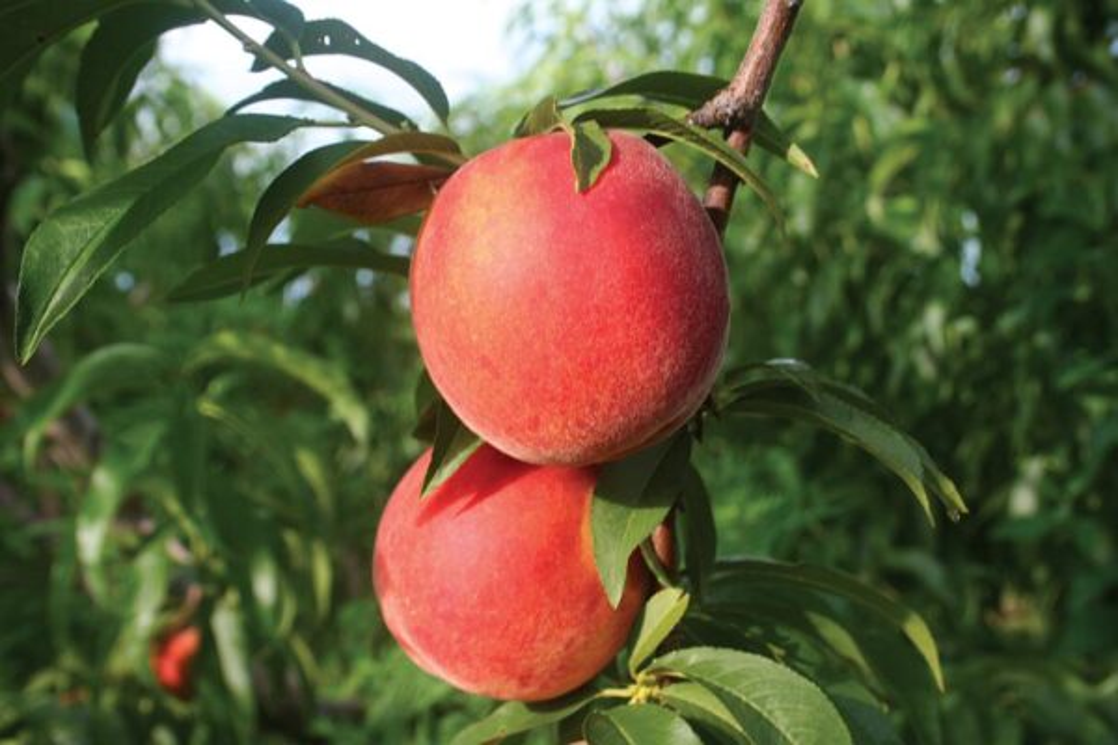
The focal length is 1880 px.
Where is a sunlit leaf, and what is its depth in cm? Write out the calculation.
Position in the image: (116, 222)
Endpoints: (15, 334), (291, 118)
Apparent size = √((291 − 15)² + (334 − 118)²) = 350 px
Real size ≈ 8.6 cm
Distance from the camera = focal length × real size / apparent size = 1880 × 8.6 / 350 = 46.2 cm
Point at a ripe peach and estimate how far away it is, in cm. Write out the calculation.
Position in the image: (571, 300)
Endpoints: (489, 151), (645, 442)
Apparent size = √((645 − 489)² + (442 − 151)²) = 330 px
Real size ≈ 8.0 cm
Distance from the camera = focal length × real size / apparent size = 1880 × 8.0 / 330 = 45.6 cm
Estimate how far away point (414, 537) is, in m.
0.52
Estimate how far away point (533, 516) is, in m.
0.51
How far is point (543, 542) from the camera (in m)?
0.50
